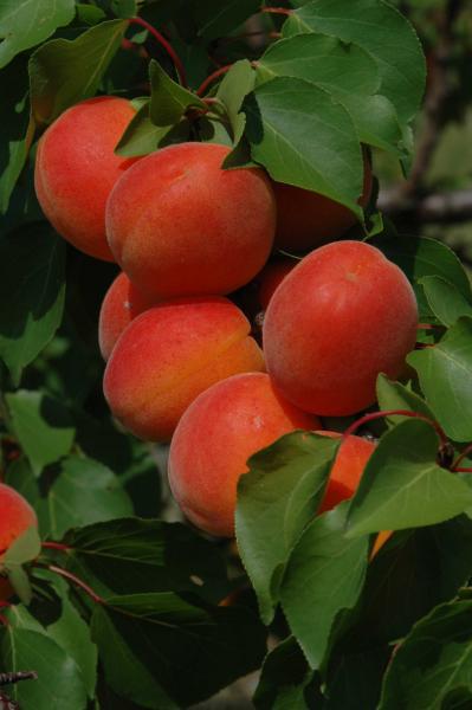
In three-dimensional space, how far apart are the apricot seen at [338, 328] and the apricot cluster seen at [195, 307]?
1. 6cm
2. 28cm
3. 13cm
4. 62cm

1

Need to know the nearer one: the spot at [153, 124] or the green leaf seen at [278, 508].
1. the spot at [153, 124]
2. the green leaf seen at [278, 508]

2

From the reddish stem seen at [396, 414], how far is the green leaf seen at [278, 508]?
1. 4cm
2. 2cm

1

